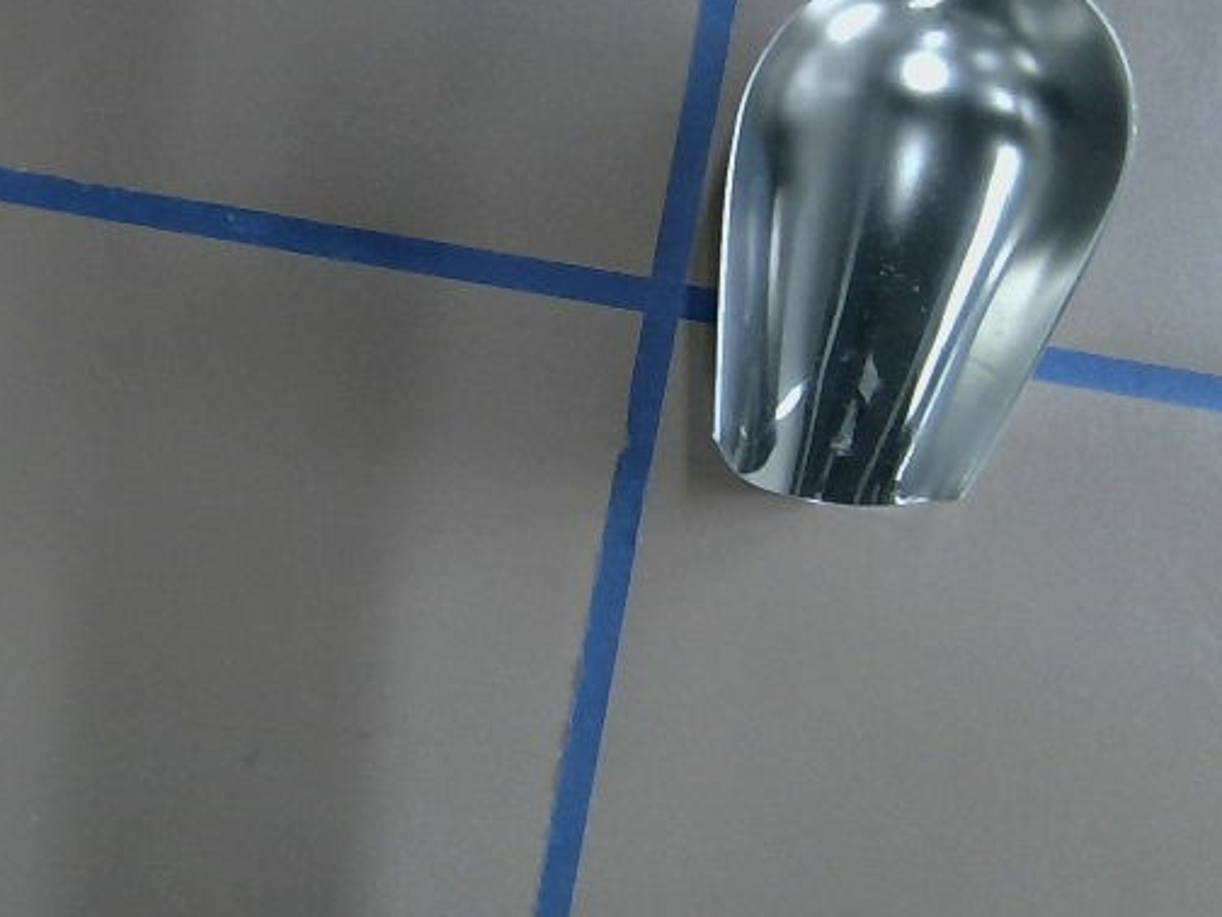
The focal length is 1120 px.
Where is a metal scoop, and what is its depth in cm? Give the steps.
Position in the image: (934, 129)
Endpoints: (760, 62), (1110, 196)
Span in the image = √((1110 − 760)² + (196 − 62)²) = 375 px
Physical span ≈ 9.4 cm
Depth = focal length × physical span / span in the image = 1120 × 9.4 / 375 = 28.1 cm
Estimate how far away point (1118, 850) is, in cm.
31.7
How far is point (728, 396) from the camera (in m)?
0.303
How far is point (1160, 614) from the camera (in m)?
0.317
